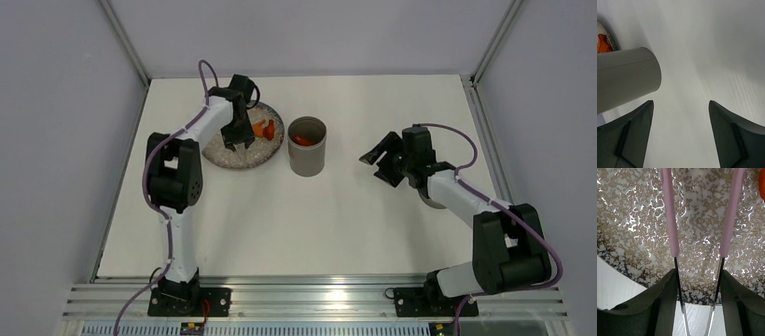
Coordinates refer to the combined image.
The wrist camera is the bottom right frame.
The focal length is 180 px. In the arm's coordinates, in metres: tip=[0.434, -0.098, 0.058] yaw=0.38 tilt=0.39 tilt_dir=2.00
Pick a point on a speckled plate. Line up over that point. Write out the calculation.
Speckled plate: pixel (614, 217)
Where the gripper would land: (701, 253)
Error right in the picture: about -0.082 m
Error up in the picture: about 0.036 m
Picture right, in the arm's axes = (cos(yaw), sin(yaw)) = (cos(0.38), sin(0.38)) = (0.929, 0.371)
Picture up, in the arm's axes = (-sin(yaw), cos(yaw)) = (-0.371, 0.929)
Move = error right * picture right + error up * picture up = -0.082 * (0.929, 0.371) + 0.036 * (-0.371, 0.929) = (-0.090, 0.003) m
New position = tip + move = (0.434, -0.098) + (-0.090, 0.003) = (0.344, -0.095) m
Distance to move = sqrt((-0.090)^2 + 0.003^2) = 0.090 m
Lined up already (within 0.02 m)? 0.090 >= 0.02, so no
